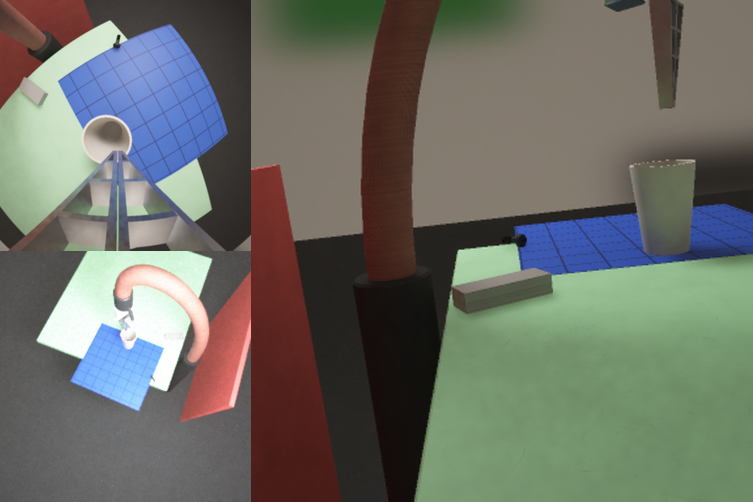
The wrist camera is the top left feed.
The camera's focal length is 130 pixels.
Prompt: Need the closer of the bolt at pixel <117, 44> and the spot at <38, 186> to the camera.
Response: The bolt at pixel <117, 44>.

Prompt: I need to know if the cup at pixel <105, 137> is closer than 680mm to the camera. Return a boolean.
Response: True

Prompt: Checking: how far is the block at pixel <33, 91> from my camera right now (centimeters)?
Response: 26.4cm.

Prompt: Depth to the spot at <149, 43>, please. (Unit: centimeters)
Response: 28.1cm.

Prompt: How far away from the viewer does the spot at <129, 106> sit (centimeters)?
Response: 29.5cm.

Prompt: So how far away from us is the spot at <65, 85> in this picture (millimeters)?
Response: 286mm.

